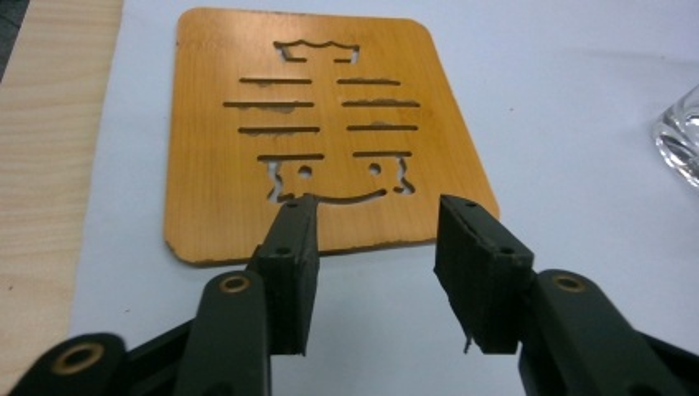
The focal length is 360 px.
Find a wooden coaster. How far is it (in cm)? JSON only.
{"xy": [317, 113], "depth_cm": 17.1}
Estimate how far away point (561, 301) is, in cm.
6.1
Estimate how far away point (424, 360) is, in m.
0.13
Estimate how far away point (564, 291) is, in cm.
6.4
